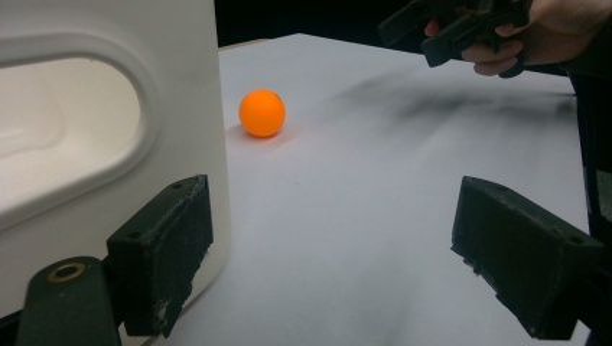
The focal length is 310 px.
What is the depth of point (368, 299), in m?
0.147
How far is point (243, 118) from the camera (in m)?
0.263
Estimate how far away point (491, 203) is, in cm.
8.1
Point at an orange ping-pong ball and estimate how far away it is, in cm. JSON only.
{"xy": [261, 105], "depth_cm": 25.7}
